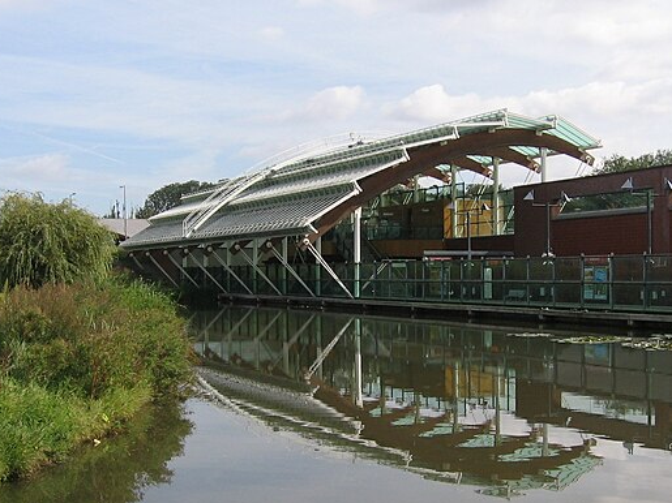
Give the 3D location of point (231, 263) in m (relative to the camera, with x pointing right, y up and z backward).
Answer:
(-6.50, -0.78, -60.92)

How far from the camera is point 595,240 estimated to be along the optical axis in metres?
39.4

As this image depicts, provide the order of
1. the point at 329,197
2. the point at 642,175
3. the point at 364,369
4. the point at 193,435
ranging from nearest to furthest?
1. the point at 193,435
2. the point at 364,369
3. the point at 642,175
4. the point at 329,197

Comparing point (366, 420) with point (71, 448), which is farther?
point (366, 420)

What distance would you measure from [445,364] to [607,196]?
20.7 meters

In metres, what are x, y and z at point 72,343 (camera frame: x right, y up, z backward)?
(-3.47, -1.21, -12.99)

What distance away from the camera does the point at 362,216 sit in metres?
57.6

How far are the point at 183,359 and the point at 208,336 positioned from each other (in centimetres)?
1542

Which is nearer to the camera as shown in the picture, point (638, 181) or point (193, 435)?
point (193, 435)

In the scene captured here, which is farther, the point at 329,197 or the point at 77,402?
the point at 329,197

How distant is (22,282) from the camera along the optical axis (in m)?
21.2

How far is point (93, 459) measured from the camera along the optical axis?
11.1 meters

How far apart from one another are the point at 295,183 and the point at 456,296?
687 inches

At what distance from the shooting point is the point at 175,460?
11.3 metres

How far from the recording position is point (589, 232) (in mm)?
39719

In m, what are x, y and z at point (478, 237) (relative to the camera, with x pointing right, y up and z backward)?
(7.56, 0.73, -50.94)

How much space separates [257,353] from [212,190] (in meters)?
42.0

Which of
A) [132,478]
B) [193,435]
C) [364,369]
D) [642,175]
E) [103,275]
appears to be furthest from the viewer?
[642,175]

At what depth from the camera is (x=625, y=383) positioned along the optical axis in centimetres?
1671

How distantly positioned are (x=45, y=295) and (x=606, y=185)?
94.6 feet

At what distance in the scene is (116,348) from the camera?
13.1 metres

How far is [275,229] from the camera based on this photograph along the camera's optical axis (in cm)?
4600

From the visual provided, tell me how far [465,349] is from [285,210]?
2632 centimetres
